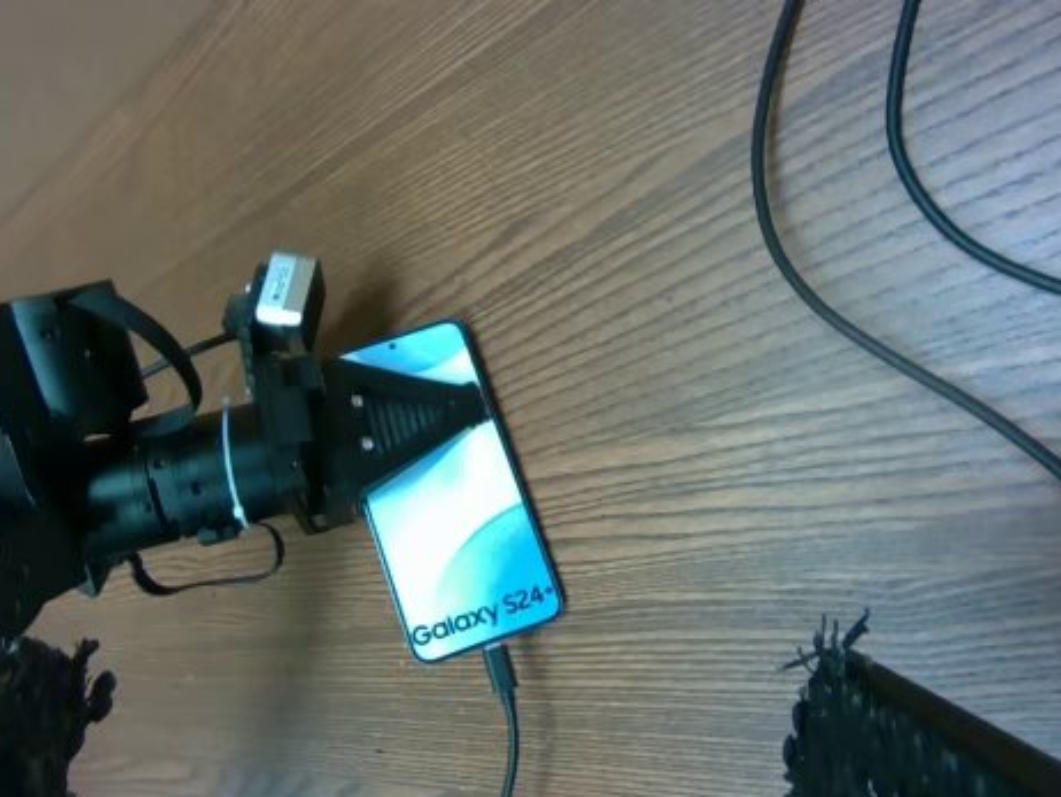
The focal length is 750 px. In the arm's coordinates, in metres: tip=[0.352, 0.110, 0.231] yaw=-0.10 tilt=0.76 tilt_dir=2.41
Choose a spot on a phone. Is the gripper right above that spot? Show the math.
Phone: at (451, 517)
Spot straight below the gripper: (832, 498)
Offset right in the picture: about -0.170 m
Offset up in the picture: about -0.022 m
Picture right, in the arm's axes = (cos(yaw), sin(yaw)) = (cos(-0.10), sin(-0.10)) = (0.995, -0.100)
Picture up, in the arm's axes = (-sin(yaw), cos(yaw)) = (0.100, 0.995)
Move = offset right * picture right + offset up * picture up = -0.170 * (0.995, -0.100) + (-0.022) * (0.100, 0.995) = (-0.171, -0.005) m
Target = tip + move = (0.352, 0.110) + (-0.171, -0.005) = (0.181, 0.105) m
Length of the move = sqrt((-0.171)^2 + (-0.005)^2) = 0.171 m
Lined up (within 0.02 m)? 0.171 >= 0.02, so no
